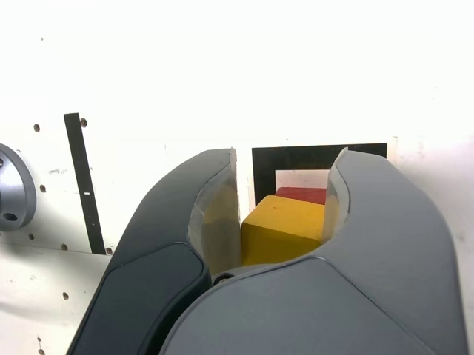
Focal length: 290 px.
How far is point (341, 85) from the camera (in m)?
0.20
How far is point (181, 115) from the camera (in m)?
0.24
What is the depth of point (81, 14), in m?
0.25
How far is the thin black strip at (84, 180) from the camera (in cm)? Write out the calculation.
Real size ≈ 14.9 cm
Endpoints: (71, 113), (99, 253)
Size in pixels = √((99 - 71)² + (253 - 113)²) = 143 px
Distance = focal length × real size / size in pixels = 290 × 14.9 / 143 = 30.2 cm
